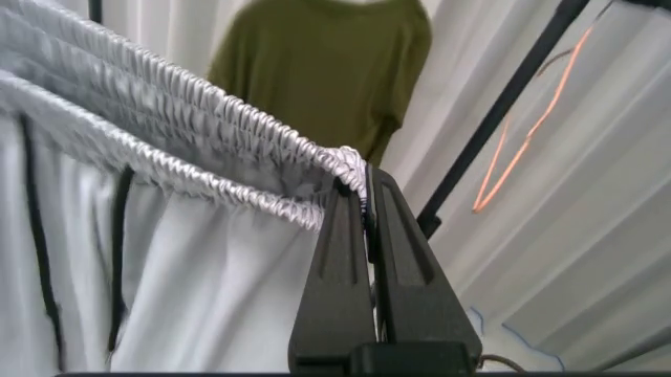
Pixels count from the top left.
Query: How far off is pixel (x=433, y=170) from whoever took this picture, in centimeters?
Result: 114.6 centimeters.
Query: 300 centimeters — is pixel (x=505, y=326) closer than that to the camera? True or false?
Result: True.
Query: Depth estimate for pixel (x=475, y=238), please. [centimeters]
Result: 123.3 centimeters.
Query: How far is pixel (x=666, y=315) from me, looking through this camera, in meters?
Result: 1.078 meters.
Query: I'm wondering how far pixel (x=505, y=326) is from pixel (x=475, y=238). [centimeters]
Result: 44.4 centimeters.
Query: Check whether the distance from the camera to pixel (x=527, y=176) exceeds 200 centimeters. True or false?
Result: False.
